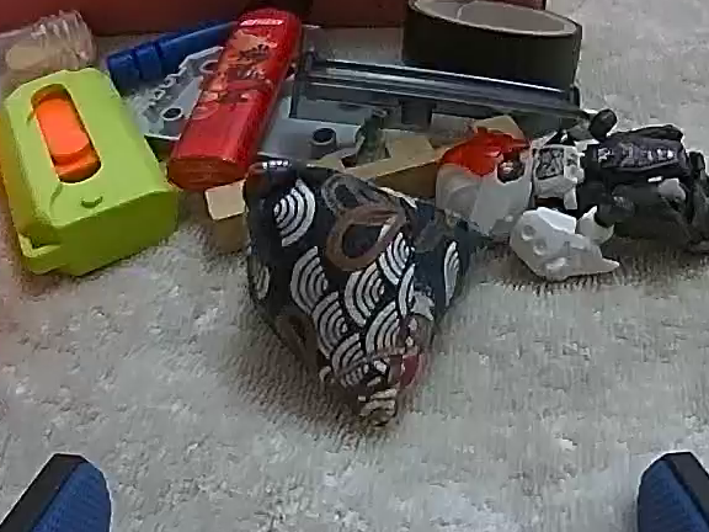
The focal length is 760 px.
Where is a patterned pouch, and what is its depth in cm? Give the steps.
Pixel: (358, 278)
Endpoints: (244, 254), (438, 327)
Size in pixels = √((438 − 244)² + (327 − 254)²) = 207 px
Actual size ≈ 3.7 cm
Distance = focal length × actual size / size in pixels = 760 × 3.7 / 207 = 13.6 cm
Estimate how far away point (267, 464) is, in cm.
13.3
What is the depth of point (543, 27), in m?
0.192
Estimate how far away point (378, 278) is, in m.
0.128
